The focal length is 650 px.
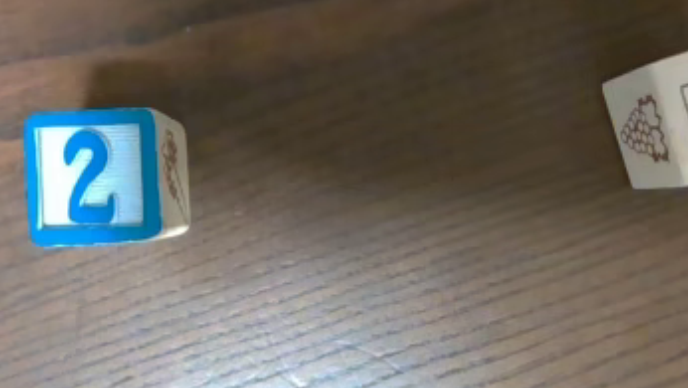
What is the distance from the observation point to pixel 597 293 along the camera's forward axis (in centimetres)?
17.9

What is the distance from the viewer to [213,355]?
176 millimetres

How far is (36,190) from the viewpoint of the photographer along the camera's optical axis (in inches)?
5.73

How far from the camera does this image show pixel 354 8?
0.179 m

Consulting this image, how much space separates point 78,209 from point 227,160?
0.145ft

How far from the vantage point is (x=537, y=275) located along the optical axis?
178 mm

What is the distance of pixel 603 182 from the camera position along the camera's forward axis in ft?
0.589

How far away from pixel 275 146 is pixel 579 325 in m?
0.098

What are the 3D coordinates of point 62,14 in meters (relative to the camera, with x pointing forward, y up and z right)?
(0.177, 0.048, -0.076)

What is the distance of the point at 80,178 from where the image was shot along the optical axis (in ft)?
0.478

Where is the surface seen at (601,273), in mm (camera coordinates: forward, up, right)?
(179, -22, 72)

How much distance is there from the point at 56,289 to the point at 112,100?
53 millimetres

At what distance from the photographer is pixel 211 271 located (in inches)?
6.94

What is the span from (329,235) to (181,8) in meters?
0.074

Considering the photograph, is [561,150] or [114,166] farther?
[561,150]

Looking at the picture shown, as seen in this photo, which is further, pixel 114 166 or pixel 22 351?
pixel 22 351

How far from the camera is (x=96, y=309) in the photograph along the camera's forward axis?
6.90 inches

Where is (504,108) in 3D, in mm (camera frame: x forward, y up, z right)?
(180, 24, 44)

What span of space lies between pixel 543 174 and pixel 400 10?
0.197 feet

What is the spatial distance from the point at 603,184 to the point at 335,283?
0.080 m

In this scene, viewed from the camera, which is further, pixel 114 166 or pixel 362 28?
pixel 362 28
